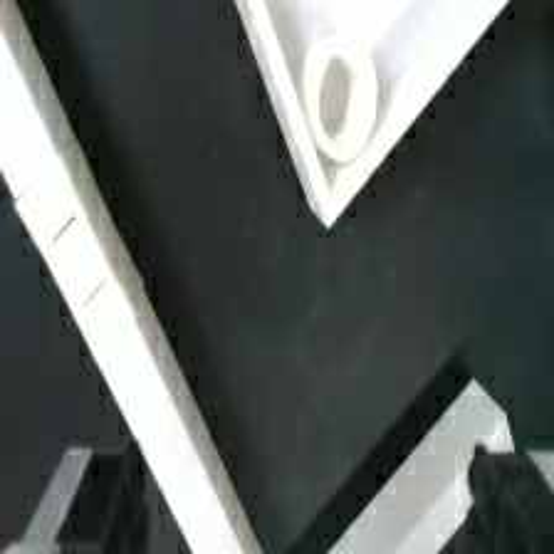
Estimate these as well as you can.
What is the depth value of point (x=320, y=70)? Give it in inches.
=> 6.9 inches.
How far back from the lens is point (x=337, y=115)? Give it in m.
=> 0.203 meters.
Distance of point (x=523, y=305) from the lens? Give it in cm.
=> 25.8 centimeters.
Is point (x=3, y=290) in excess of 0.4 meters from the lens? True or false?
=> False.
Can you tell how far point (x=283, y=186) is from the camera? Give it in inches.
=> 8.3 inches.
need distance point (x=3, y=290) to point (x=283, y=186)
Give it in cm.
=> 14.0 centimeters.
